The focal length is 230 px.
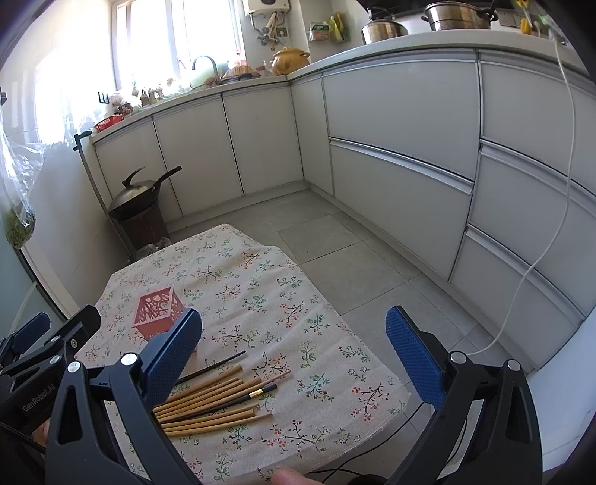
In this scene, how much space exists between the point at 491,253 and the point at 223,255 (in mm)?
683

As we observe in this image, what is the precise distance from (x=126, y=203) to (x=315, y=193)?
1121 mm

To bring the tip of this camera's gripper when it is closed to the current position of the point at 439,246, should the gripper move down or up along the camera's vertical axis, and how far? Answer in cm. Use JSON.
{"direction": "up", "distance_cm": 3.9}

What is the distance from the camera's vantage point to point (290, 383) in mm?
289

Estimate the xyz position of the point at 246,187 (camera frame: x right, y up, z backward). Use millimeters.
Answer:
(-297, 365, -1373)

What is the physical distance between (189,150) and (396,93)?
3.521 ft

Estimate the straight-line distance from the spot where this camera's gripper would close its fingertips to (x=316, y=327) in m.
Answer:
0.25

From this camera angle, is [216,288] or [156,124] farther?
[156,124]

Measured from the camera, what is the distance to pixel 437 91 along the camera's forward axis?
1.267ft

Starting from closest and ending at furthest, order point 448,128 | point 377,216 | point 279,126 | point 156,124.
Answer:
point 448,128 < point 377,216 < point 156,124 < point 279,126

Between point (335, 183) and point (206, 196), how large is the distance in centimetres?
75.9

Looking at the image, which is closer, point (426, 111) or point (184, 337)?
point (184, 337)

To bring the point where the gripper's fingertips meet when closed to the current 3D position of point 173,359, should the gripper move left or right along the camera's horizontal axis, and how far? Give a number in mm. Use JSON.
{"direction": "left", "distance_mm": 51}

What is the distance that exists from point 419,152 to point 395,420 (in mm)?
706

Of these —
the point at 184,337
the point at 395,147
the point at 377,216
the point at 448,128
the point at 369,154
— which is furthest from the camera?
the point at 377,216

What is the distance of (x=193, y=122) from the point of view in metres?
1.04

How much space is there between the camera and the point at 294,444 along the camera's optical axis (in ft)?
0.69

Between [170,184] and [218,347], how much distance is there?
1141mm

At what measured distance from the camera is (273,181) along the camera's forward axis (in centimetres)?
141.7

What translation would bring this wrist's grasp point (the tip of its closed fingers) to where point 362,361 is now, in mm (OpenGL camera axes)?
(99, -132, -169)

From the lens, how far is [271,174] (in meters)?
1.38

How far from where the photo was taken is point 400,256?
865 millimetres

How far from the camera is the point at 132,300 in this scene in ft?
1.52

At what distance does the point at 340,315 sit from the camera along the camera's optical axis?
69.3cm

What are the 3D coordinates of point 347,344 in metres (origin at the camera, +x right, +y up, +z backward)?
(0.082, -0.151, -0.327)

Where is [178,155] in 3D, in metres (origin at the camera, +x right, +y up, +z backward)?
(-0.648, 0.511, -1.103)
